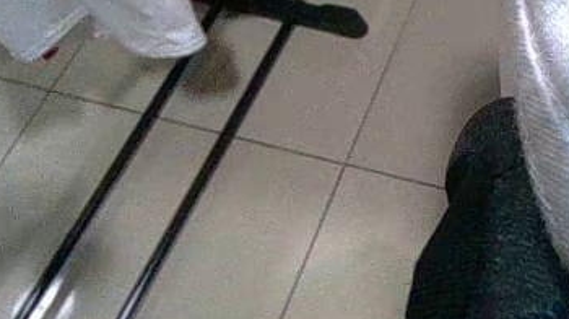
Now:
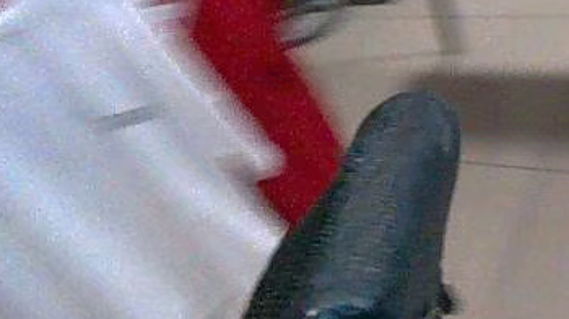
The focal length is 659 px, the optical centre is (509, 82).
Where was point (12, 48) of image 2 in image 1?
out of view
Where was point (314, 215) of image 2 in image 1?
on the gripper
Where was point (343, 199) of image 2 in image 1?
on the gripper
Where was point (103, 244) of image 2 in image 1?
out of view
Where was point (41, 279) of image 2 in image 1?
out of view
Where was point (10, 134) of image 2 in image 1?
out of view
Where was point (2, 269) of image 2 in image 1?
out of view
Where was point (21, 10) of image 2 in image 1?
out of view
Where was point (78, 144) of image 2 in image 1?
out of view
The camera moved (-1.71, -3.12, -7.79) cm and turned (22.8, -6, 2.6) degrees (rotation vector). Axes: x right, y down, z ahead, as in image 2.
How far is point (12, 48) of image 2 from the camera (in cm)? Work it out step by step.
Match in image 1: out of view, so can't triangulate
Depth by eye: about 58.9 cm
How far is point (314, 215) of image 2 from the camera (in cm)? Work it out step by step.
Match in image 1: it moves with the camera, so can't triangulate
Depth by eye: about 6.7 cm
